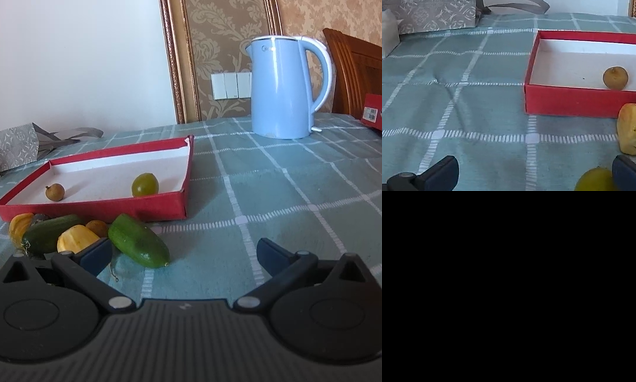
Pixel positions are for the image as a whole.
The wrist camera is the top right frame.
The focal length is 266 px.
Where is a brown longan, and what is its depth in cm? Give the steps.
Location: (615, 77)
Opposite edges: (602, 78), (628, 78)
Size in pixels = 628 - 602 = 26 px
Physical size: about 3.0 cm
Distance from the camera = focal length * physical size / size in pixels = 266 * 3.0 / 26 = 30.7 cm
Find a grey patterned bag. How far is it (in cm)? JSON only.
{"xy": [425, 1], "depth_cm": 49.3}
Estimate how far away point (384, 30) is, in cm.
40.5
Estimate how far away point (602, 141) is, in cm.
23.6
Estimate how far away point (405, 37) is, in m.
0.51
